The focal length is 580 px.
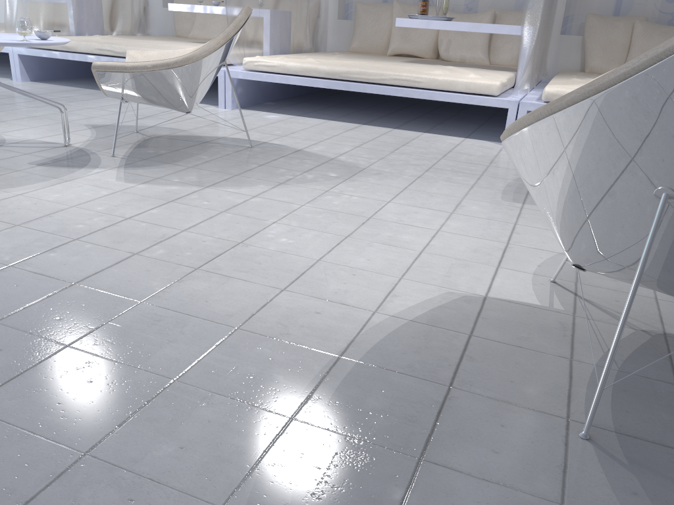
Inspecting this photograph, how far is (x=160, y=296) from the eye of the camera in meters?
1.58

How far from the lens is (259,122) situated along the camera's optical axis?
4140mm

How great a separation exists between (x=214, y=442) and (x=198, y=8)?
198 inches

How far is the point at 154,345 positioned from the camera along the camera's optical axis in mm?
1353

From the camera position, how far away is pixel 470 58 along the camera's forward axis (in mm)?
5422

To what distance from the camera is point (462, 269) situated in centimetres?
188

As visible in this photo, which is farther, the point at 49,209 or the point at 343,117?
the point at 343,117

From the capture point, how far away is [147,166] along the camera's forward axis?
2845 mm

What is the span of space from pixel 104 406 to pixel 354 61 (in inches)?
159

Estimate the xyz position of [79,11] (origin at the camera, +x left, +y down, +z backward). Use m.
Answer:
(2.55, -2.39, -5.78)

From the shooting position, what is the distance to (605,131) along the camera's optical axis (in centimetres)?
107

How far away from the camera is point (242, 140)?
139 inches

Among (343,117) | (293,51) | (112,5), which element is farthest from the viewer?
(112,5)

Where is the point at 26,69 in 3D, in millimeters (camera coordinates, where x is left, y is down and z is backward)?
(2835, -1674, -5331)

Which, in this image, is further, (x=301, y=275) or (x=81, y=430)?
(x=301, y=275)

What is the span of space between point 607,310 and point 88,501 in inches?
55.4

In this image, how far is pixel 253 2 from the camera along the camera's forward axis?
4.64 m

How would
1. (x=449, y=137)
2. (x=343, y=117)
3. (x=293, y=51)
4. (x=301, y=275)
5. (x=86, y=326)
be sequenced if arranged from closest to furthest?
1. (x=86, y=326)
2. (x=301, y=275)
3. (x=449, y=137)
4. (x=343, y=117)
5. (x=293, y=51)

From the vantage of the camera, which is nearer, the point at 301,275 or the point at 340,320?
the point at 340,320

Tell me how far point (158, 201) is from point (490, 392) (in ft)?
5.21

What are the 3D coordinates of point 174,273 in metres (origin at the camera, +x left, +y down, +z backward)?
(0.48, 0.06, -1.72)

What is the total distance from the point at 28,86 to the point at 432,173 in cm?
392

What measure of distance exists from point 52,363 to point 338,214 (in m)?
1.30
